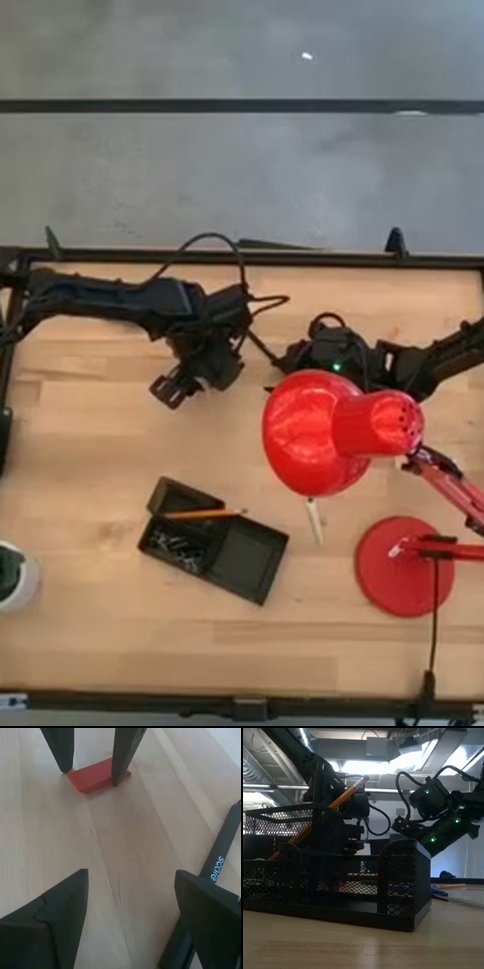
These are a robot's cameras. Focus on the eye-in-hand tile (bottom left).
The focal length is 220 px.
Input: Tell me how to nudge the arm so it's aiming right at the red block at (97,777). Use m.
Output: left 0.021 m, then up 0.047 m
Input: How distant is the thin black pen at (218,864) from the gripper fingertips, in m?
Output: approximately 0.061 m
